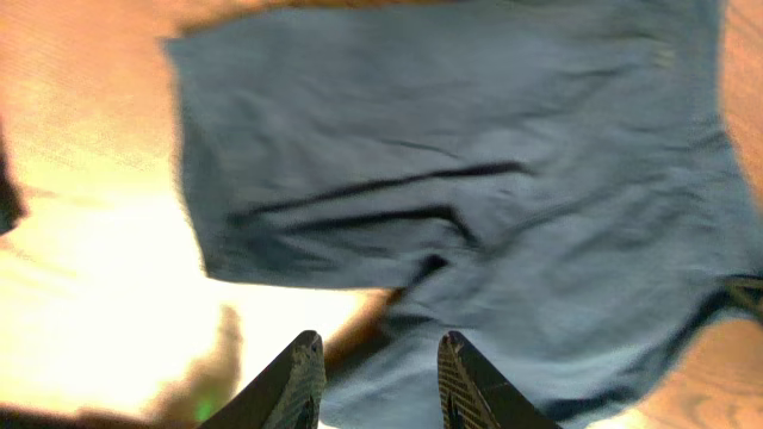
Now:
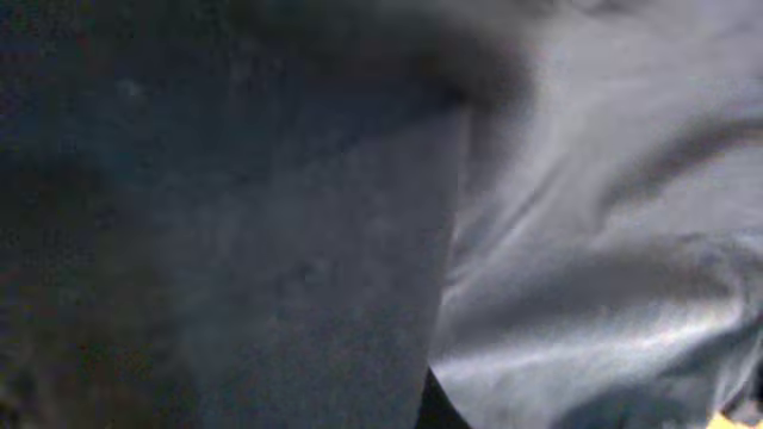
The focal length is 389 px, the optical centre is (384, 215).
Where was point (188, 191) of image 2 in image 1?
[327, 239]
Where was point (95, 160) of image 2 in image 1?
[295, 227]
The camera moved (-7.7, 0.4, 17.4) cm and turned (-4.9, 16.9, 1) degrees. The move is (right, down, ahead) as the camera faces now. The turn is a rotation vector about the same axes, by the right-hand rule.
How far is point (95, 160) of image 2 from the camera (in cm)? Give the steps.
Match in image 1: (295, 227)
Lens distortion: small
Corrected for the turn = (295, 227) rotated by (4.9, -16.9, -1) degrees = (161, 196)
Shift in x = 161 − 95 = 66 px
Pixels from centre = 161 − 384 = -223 px
Depth = (focal length × move right − pixels from centre × move ahead) ÷ shift = (389 × (-7.7) − (-223) × 17.4) ÷ 66 = (-2995.3 − (-3880.2)) ÷ 66 = 884.9 ÷ 66 = 13.4 cm
